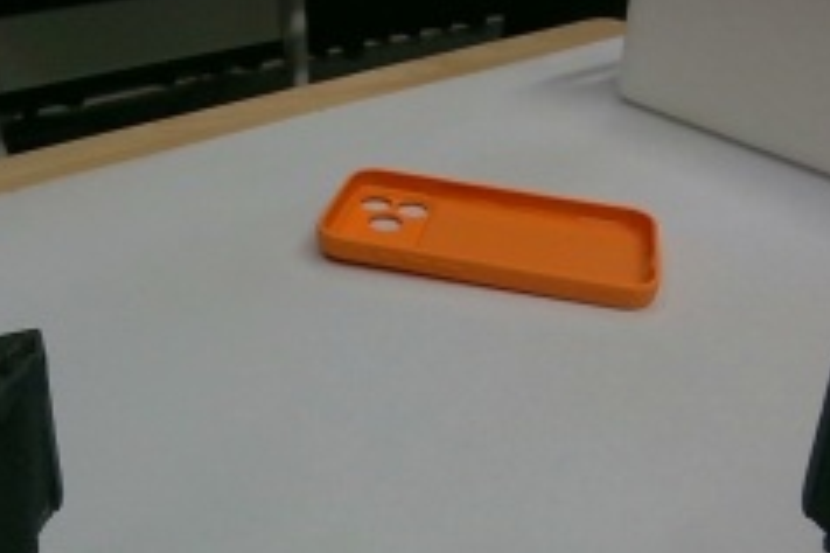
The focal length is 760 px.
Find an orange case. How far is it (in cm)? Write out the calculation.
Location: (467, 232)
Endpoints: (325, 211), (657, 263)
Size in the image = √((657 − 325)² + (263 − 211)²) = 336 px
Real size ≈ 15.6 cm
Depth = focal length × real size ÷ size in the image = 760 × 15.6 ÷ 336 = 35.3 cm
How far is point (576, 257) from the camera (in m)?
0.351
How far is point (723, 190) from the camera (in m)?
0.407
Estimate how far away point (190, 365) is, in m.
0.291
